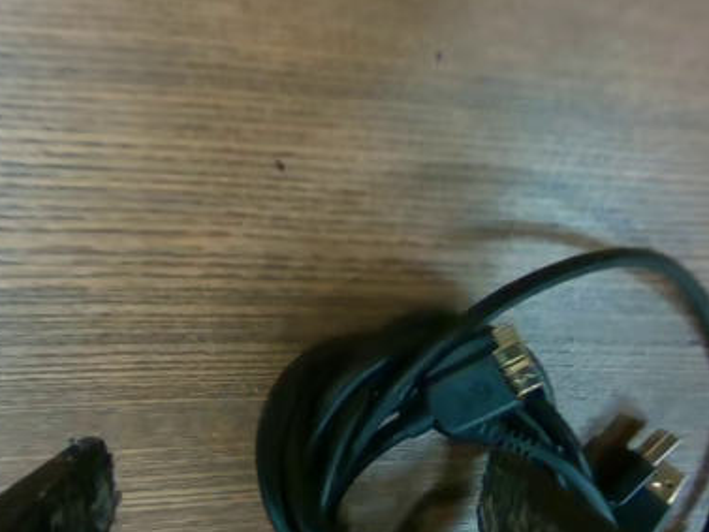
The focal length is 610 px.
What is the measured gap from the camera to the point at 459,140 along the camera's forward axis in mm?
176

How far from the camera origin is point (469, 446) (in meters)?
0.20

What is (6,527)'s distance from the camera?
2.41 inches

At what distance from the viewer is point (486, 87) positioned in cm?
17.5

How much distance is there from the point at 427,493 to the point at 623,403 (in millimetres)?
75

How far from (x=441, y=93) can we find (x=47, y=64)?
0.10m

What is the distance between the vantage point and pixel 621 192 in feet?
0.65

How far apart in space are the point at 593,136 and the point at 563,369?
7.5cm

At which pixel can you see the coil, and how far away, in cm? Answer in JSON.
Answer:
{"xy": [331, 455], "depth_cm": 15.1}

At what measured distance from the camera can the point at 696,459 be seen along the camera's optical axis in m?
0.23

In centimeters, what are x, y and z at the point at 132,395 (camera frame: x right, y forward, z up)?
(-6.1, 16.2, -3.5)

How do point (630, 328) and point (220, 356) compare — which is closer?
point (220, 356)

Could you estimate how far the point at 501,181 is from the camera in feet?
0.60

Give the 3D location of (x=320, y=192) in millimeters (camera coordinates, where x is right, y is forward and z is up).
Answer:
(-10, 167, 20)

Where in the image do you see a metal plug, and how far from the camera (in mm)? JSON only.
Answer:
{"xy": [514, 367], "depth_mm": 154}

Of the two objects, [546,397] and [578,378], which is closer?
[546,397]

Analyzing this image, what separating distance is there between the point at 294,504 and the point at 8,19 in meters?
0.13

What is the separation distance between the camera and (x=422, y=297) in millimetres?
184

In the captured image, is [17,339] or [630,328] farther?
[630,328]
